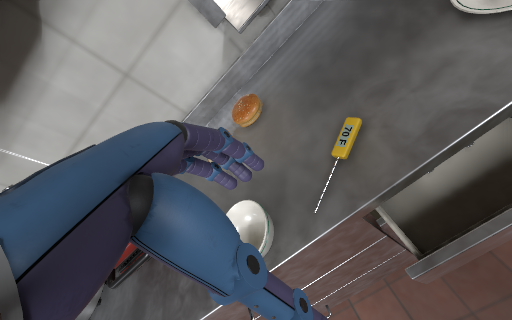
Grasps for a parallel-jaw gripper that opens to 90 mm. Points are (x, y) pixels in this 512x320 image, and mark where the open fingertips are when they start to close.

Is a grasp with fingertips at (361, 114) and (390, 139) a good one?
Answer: No

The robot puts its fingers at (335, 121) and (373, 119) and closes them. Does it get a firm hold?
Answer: No

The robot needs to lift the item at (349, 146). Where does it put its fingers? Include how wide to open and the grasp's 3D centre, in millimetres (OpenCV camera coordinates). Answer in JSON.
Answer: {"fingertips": [[334, 134], [355, 162]], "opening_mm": 85, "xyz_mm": [179, -25, 466]}

